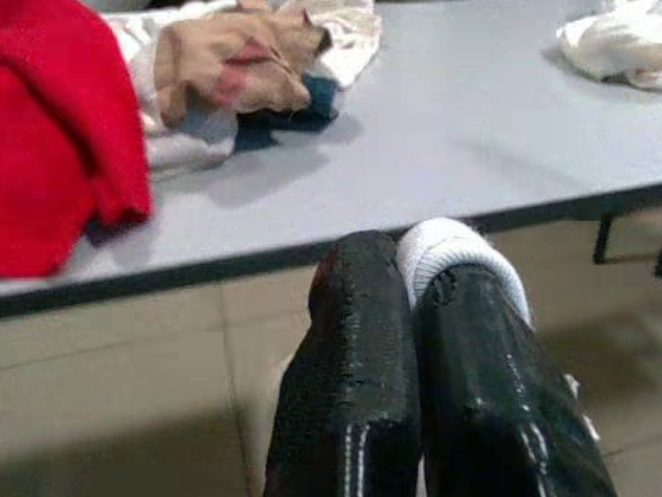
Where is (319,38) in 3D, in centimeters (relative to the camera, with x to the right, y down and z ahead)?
(-0.8, -15.3, 40.7)

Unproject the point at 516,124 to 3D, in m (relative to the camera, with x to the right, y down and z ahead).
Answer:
(0.143, -0.095, 0.424)

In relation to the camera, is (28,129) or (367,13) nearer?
(28,129)

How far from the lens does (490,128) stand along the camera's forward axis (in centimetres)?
41.9

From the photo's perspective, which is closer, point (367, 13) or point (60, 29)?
point (60, 29)

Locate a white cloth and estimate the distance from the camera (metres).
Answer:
[457, 257], 0.079 metres

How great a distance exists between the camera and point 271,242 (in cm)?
29.4

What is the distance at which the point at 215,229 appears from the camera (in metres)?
0.308

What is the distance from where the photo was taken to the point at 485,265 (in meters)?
0.079

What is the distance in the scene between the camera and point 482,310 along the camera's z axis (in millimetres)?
69

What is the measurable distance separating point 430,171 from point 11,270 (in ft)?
0.779

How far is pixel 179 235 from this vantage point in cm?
30.3

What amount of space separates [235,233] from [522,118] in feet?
0.850

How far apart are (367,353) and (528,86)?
1.652 ft

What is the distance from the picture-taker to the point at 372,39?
2.081ft

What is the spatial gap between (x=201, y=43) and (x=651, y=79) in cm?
39.4

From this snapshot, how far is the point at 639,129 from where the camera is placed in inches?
15.99

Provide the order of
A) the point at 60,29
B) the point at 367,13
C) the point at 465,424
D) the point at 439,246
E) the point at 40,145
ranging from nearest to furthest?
the point at 465,424 → the point at 439,246 → the point at 40,145 → the point at 60,29 → the point at 367,13
